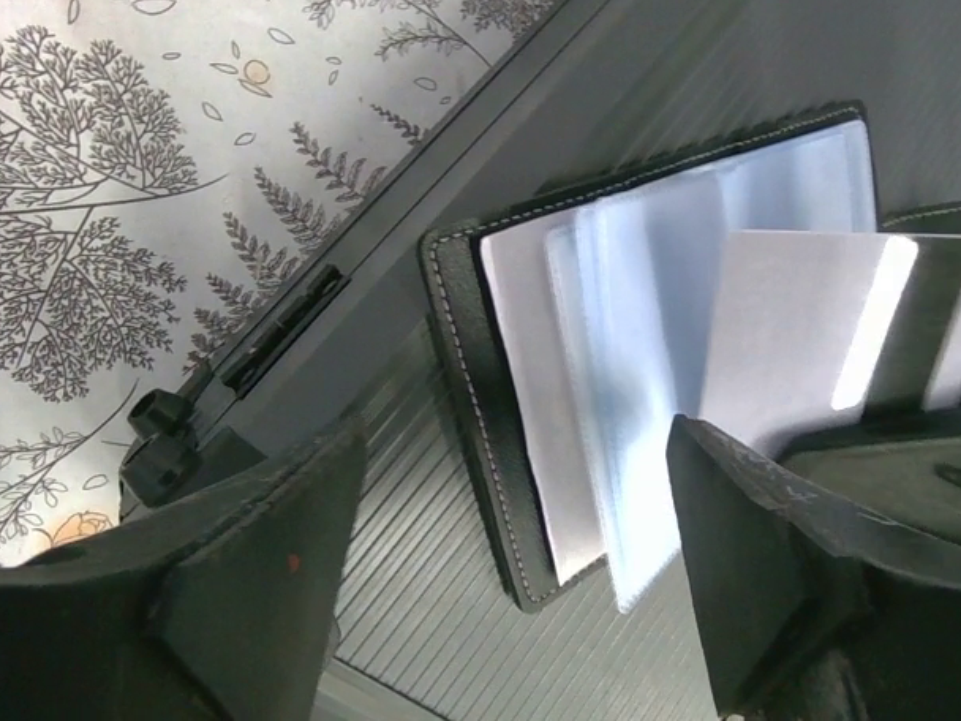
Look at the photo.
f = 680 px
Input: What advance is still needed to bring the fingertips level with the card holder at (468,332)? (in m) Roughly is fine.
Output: 0.02
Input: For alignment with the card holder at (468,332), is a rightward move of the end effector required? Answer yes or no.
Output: no
